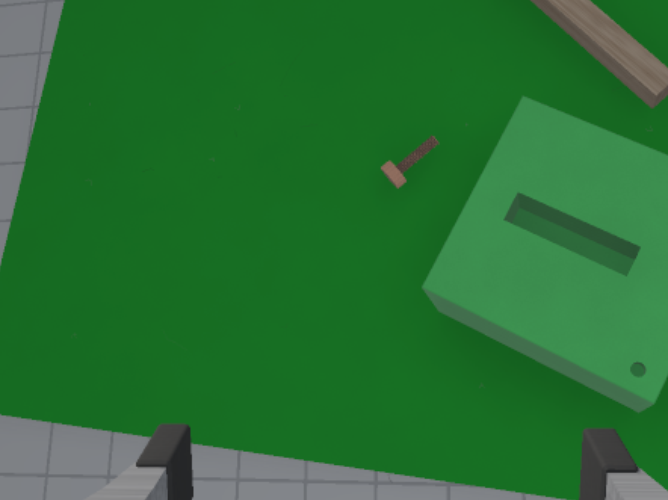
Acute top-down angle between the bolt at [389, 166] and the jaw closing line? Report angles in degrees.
About 39 deg.

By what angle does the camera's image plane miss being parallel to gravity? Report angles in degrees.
About 71 deg.

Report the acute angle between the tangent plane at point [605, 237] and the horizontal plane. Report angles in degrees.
About 88 deg.

